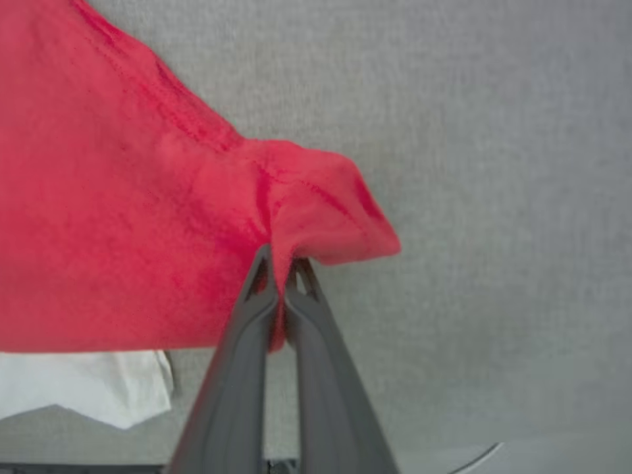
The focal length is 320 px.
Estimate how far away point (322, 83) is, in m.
0.152
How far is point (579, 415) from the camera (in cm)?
15.5
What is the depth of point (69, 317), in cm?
16.2
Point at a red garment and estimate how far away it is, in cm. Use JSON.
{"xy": [75, 205], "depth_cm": 15.8}
